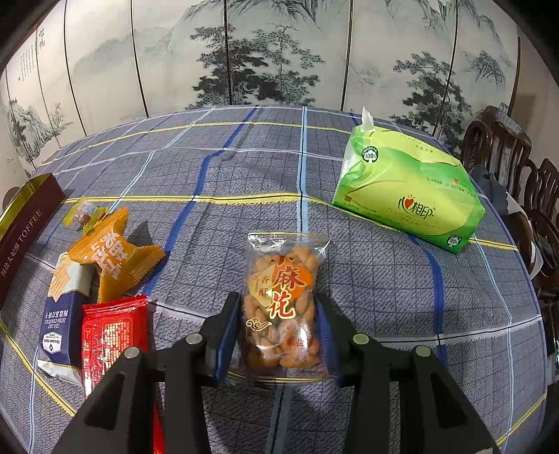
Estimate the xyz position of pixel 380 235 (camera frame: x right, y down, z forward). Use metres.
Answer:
(0.081, -0.005, 0.151)

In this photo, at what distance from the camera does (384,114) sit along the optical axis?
2.531ft

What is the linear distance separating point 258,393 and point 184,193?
0.186 metres

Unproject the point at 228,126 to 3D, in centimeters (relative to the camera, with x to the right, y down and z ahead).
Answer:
(-8.0, -19.6, 32.2)

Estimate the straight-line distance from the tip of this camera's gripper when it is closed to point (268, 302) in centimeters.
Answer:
2.8

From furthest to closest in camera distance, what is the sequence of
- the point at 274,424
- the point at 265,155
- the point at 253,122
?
the point at 253,122
the point at 265,155
the point at 274,424

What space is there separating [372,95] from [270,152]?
83.5 centimetres

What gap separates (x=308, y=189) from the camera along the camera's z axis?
199 millimetres

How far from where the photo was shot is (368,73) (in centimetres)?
64.3

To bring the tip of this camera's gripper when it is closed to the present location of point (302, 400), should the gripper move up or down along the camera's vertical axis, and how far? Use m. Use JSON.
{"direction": "down", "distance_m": 0.046}

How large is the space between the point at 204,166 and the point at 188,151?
7.3 cm

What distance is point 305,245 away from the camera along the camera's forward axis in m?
0.128

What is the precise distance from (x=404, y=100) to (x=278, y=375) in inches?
42.95

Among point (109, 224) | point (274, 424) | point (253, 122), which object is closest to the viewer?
point (274, 424)

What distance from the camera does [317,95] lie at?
0.761 metres

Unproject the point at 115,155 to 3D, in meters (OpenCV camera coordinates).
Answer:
(-0.291, -0.157, 0.288)

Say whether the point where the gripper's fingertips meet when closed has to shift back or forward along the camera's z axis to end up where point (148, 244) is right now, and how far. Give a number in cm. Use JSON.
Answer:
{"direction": "forward", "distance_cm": 2.7}

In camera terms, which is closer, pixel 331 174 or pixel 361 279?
pixel 361 279

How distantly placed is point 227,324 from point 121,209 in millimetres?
145

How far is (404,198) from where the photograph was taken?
0.458 ft

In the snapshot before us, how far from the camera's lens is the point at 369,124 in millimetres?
155

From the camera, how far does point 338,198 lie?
17.4 cm

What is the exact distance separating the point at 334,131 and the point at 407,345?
32.2cm

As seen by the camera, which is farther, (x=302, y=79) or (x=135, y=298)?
(x=302, y=79)

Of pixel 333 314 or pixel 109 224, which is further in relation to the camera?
pixel 109 224

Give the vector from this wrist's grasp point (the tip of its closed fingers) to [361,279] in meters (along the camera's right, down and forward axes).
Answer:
(0.058, -0.011, 0.008)

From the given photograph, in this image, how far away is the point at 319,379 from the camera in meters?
0.092
